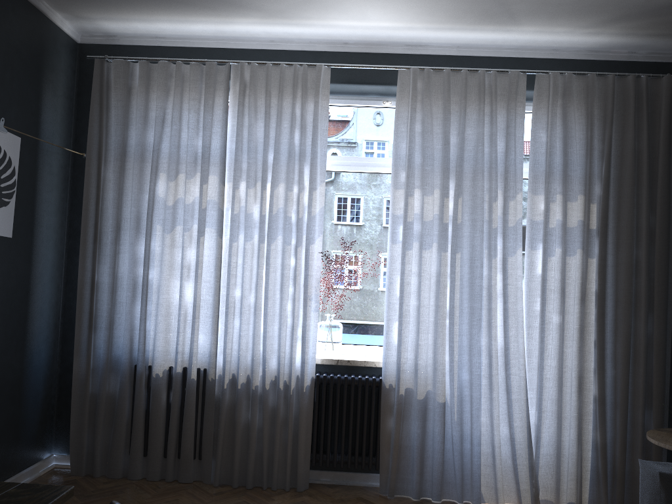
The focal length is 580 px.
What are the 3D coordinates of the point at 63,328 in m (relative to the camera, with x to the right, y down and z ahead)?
(-1.89, 0.46, 4.03)

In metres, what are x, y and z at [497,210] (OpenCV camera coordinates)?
(1.03, -0.32, 3.72)

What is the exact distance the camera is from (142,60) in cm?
389

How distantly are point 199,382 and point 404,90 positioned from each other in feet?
7.69

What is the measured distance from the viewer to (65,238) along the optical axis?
4049 millimetres

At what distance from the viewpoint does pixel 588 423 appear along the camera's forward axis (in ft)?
12.0

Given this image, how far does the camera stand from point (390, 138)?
421 cm

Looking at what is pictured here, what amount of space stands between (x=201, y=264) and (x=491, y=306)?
74.5 inches

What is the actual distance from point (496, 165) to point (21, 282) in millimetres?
3045

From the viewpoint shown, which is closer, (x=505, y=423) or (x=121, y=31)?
(x=505, y=423)

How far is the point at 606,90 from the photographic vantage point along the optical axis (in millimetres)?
3771

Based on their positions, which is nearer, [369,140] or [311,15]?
[311,15]

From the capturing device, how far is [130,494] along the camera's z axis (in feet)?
11.6

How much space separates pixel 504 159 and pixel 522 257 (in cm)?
65

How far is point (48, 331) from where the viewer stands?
3881 millimetres

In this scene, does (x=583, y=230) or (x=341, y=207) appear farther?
(x=341, y=207)

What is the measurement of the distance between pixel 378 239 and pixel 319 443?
57.5 inches

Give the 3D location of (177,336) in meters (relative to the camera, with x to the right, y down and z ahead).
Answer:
(-1.04, 0.50, 3.82)

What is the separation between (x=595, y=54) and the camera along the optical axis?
395cm

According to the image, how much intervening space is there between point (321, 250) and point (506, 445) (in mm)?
1716

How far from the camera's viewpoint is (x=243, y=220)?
151 inches
